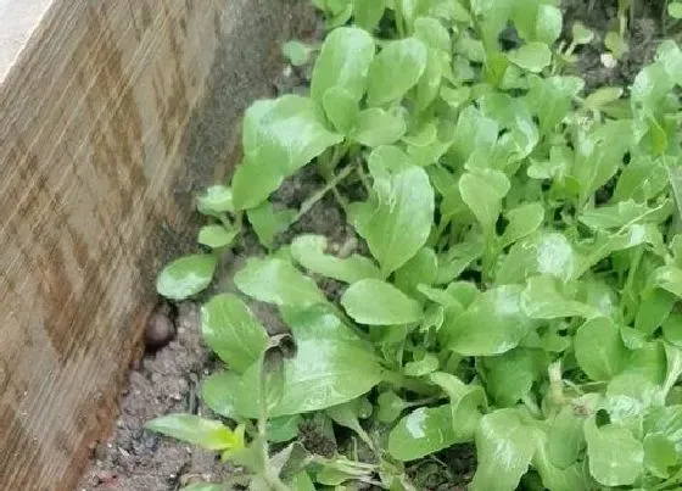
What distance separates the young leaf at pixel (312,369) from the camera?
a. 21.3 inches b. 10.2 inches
a
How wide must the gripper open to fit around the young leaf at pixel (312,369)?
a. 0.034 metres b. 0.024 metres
a
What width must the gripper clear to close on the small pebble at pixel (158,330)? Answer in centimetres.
1.0 centimetres
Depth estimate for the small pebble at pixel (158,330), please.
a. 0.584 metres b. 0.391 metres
a
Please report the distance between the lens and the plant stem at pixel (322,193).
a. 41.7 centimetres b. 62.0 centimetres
b
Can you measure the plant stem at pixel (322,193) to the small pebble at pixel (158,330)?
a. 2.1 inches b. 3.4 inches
b
